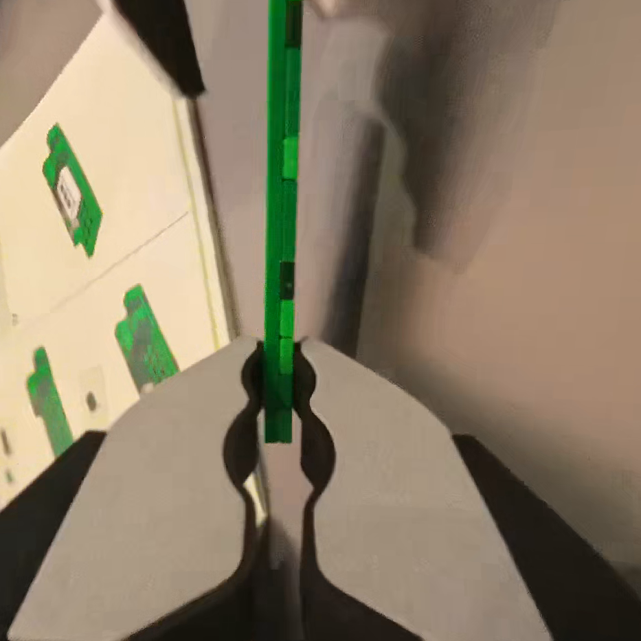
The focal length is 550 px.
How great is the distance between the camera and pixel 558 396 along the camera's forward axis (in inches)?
4.62

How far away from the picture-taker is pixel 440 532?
0.076m

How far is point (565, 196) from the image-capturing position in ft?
0.398

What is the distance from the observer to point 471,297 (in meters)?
0.131

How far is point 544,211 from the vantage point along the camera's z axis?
12.4cm

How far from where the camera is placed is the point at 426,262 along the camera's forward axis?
13.8 centimetres

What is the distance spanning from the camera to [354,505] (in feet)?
0.261

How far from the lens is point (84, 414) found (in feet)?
0.710

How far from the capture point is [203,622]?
0.207 feet
